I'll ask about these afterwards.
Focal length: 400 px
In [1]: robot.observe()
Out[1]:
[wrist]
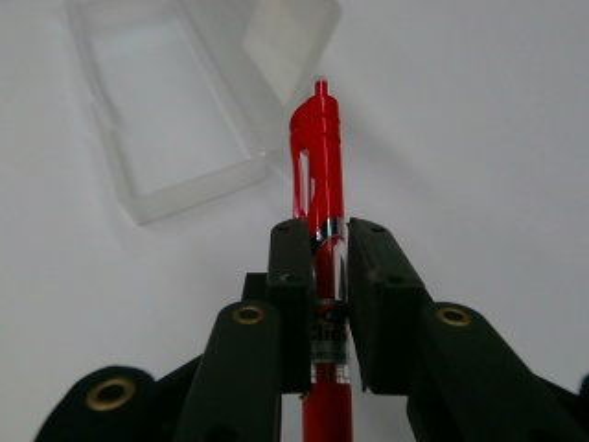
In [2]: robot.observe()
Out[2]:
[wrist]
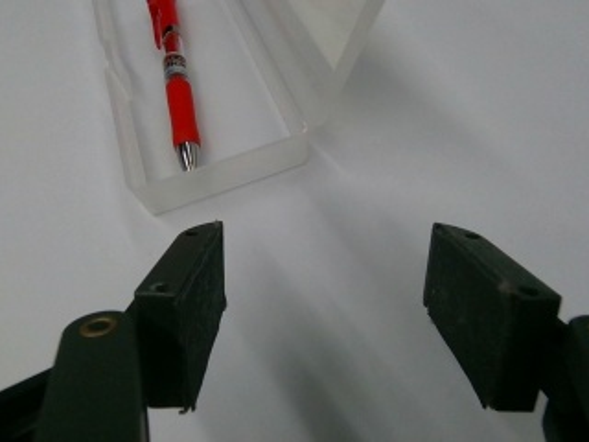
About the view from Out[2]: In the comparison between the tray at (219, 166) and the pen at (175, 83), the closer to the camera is the tray.
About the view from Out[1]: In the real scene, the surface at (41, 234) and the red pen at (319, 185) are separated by 16 cm, point to point.
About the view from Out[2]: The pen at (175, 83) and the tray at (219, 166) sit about 6 cm from each other.
